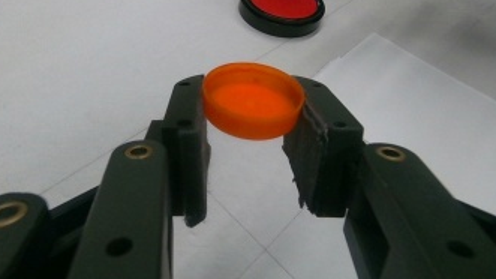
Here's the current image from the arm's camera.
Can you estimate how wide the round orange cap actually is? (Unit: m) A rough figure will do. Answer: 0.03 metres
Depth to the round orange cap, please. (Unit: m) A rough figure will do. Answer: 0.11 metres
